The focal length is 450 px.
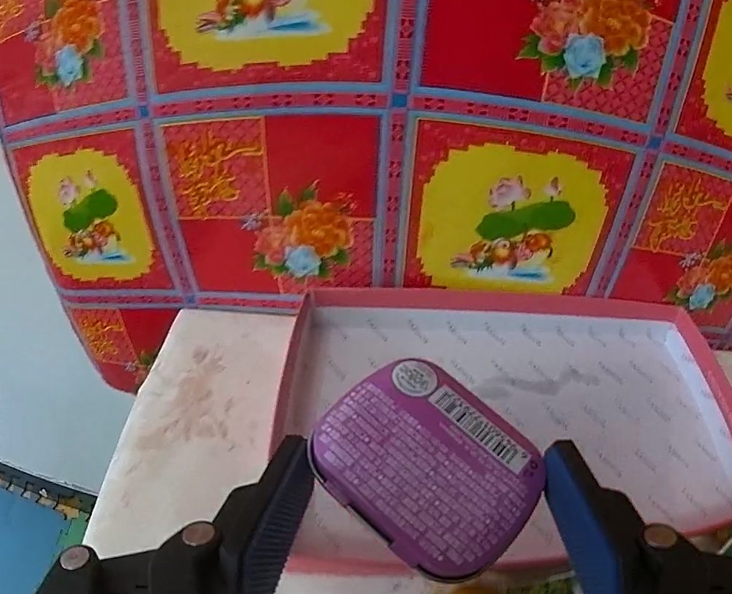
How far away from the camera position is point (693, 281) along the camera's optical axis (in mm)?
261

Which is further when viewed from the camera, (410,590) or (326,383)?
(326,383)

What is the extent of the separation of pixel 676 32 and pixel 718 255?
0.538 feet

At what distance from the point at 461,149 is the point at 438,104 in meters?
0.029

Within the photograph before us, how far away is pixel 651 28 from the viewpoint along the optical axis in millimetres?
165

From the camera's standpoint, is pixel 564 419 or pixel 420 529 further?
pixel 564 419

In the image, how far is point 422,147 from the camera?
0.761 ft

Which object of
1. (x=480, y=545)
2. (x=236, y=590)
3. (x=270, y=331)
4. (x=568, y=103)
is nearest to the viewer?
(x=236, y=590)

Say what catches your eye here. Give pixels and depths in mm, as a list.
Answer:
- pink box (731, 416): 209 mm
- purple tin (426, 474): 101 mm

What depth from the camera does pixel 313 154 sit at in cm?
23.9

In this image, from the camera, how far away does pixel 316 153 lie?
0.239 metres

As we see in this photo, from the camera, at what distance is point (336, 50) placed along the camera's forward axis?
20.1 centimetres

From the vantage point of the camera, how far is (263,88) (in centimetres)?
21.5

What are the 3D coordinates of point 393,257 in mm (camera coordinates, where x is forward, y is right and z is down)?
(280, 17, -25)

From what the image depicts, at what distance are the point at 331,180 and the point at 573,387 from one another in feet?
0.643

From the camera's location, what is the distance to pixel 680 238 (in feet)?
0.794

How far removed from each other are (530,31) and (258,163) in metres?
0.161

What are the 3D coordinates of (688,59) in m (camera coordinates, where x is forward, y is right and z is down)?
(0.170, 0.165, -0.134)
